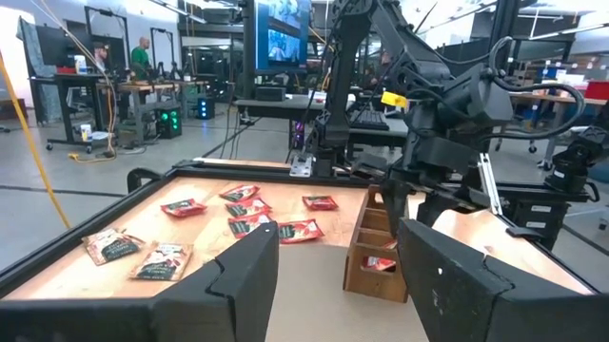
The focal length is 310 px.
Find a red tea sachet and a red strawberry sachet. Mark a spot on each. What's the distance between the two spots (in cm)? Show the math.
Red tea sachet: at (316, 202), depth ≈ 63.9 cm
Red strawberry sachet: at (244, 191), depth ≈ 68.9 cm
Offset across the image ≈ 16.1 cm
Depth offset = 68.9 − 63.9 = 5.0 cm
Distance = √(offset across the image² + depth offset²) = √(16.1² + 5.0²) = 16.9 cm
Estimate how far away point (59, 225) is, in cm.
217.8
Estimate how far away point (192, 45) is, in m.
4.839
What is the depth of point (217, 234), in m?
0.510
